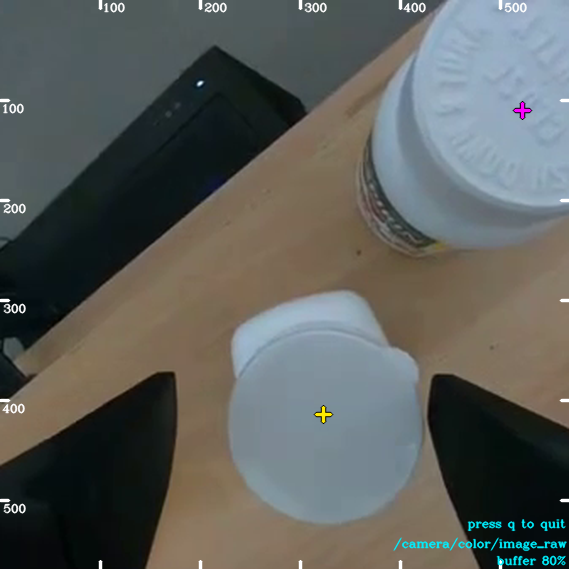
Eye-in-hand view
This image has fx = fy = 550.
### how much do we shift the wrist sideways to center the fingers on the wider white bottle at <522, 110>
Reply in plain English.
It comes to 1.3in to the right.

